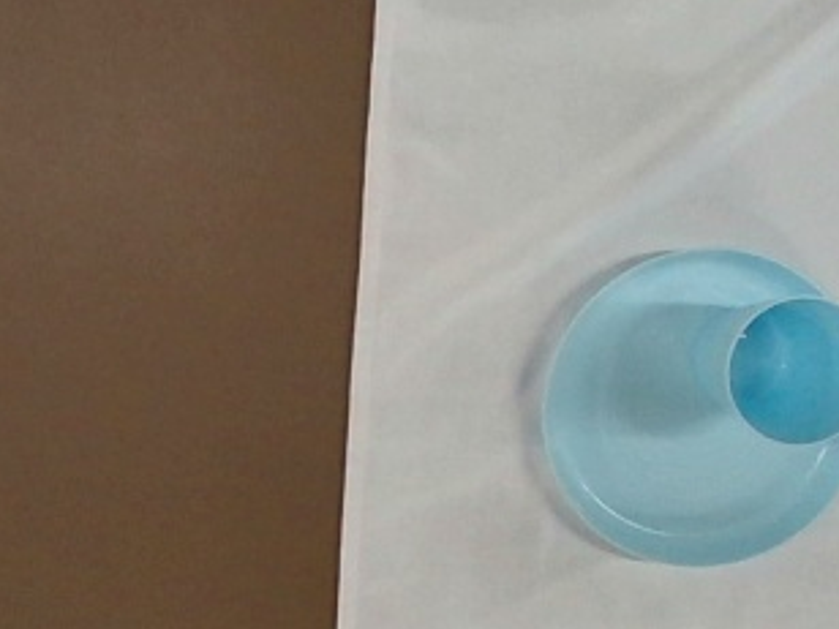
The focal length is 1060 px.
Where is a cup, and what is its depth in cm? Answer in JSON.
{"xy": [799, 368], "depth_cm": 56.3}
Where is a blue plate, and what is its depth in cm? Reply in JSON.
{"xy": [633, 466], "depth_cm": 62.1}
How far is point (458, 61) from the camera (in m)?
0.591
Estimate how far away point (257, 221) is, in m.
0.608
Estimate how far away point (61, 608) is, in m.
0.647
